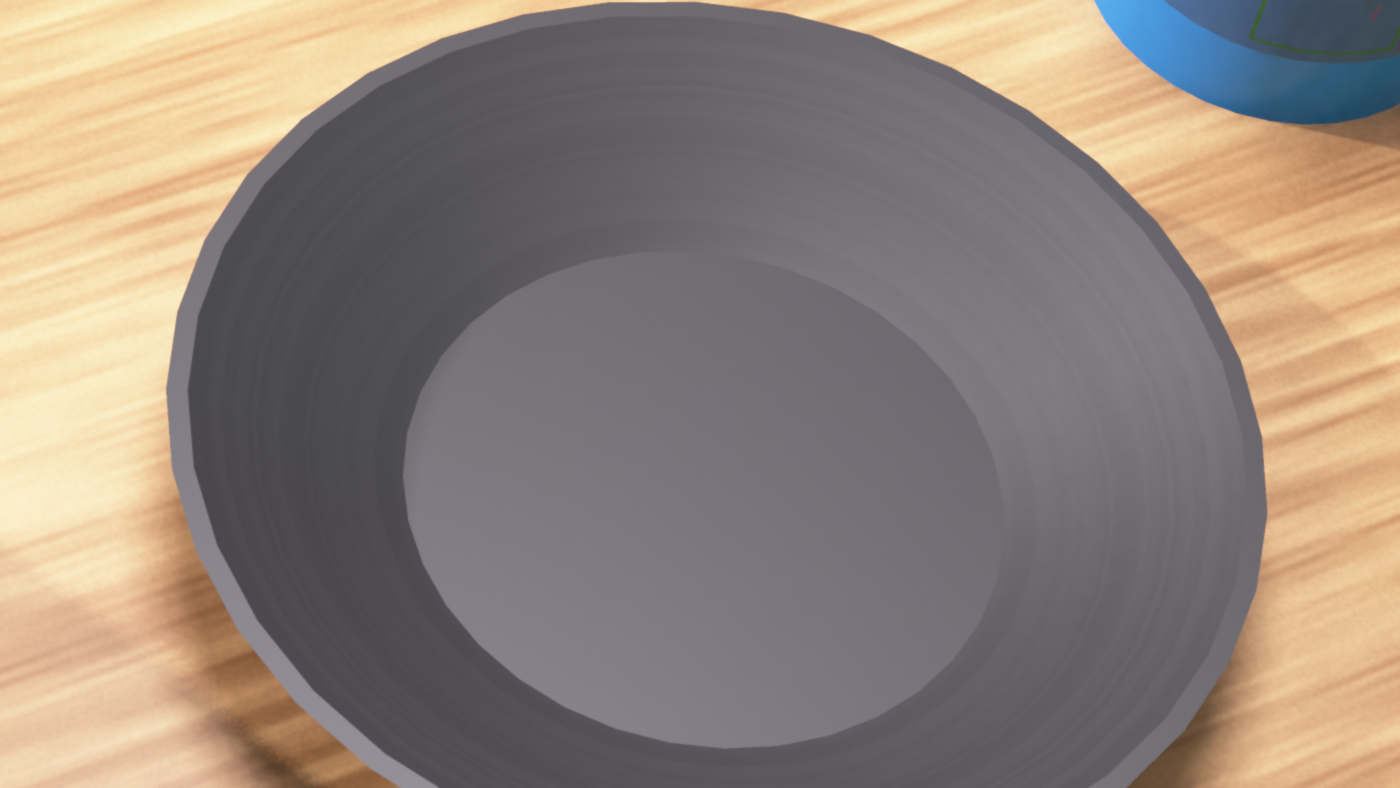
**Question:** What distance is there between point (685, 676) and the plate at (712, 421)?
**Answer:** 0.045 m

**Question:** What distance is there between point (168, 17) and point (624, 283)?
**Answer:** 0.087 m

**Question:** What distance is there between point (99, 602) and point (127, 257)?
**Answer:** 0.062 m

**Question:** What distance is there between point (877, 206) and point (321, 480)?
**Answer:** 0.101 m

**Question:** Please report the distance between the lens and the plate at (712, 421).
**Answer:** 0.569 m

**Question:** Given 0.22 m, is point (321, 480) nearer the camera than that?
**Answer:** no

